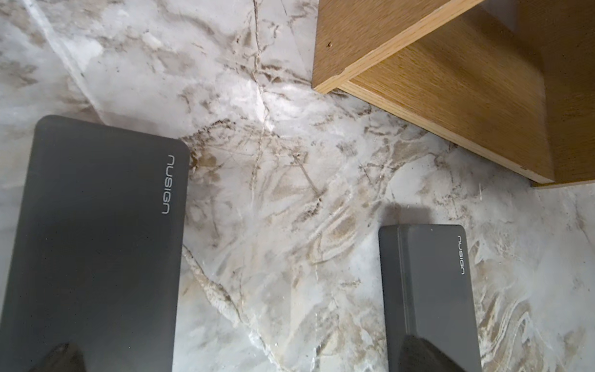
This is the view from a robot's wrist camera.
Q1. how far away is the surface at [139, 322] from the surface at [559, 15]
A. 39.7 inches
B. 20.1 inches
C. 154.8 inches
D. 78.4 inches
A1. B

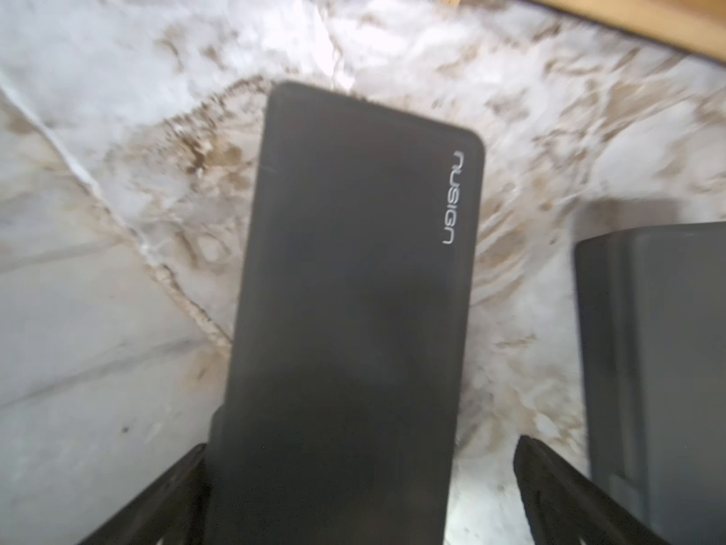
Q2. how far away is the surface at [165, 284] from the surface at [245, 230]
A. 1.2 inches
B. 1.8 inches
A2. A

